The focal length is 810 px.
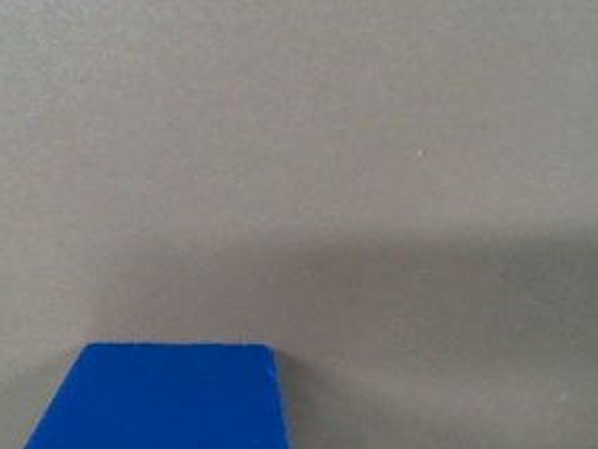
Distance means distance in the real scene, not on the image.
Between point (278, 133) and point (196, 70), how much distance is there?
0.023 metres

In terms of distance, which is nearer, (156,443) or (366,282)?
(156,443)

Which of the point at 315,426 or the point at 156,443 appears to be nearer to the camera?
the point at 156,443

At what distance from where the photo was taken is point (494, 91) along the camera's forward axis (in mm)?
184

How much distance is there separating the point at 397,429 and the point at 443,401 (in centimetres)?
1.3

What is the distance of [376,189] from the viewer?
18.6cm

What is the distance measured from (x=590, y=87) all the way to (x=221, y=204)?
3.39 inches

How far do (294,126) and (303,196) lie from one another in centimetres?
1.6

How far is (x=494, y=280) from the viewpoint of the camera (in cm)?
19.1

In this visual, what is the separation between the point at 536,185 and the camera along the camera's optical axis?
188 millimetres

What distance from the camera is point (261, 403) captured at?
0.156 meters

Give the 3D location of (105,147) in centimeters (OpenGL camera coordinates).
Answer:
(-4.4, 1.7, -18.1)

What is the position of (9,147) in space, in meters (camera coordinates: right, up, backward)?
(-0.066, 0.018, -0.180)

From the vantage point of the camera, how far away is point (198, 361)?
0.178m

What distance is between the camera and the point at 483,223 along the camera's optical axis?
0.188 metres

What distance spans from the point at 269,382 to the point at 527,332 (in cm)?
6.5

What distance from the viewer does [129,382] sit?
16.3 cm

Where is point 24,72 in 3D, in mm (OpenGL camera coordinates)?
(-62, 34, -177)

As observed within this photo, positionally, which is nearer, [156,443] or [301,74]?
[156,443]

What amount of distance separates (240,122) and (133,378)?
6.1cm

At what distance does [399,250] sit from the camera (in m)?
0.188
